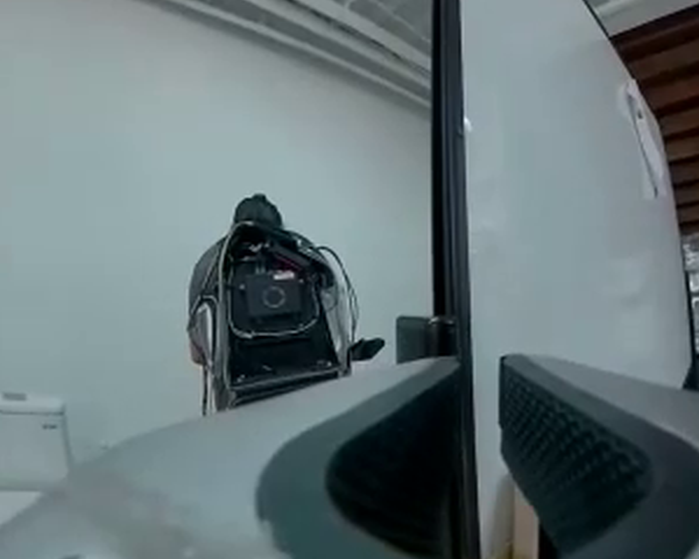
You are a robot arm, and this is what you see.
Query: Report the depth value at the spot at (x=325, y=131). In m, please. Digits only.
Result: 2.059
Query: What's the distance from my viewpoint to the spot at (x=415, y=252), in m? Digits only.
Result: 2.373
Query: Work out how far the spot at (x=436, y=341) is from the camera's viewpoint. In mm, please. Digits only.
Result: 192
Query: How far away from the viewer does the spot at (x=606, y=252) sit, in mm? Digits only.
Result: 361
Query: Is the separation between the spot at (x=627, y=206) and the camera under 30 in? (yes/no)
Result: yes
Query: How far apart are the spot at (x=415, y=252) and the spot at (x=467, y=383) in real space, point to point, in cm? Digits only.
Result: 221.7
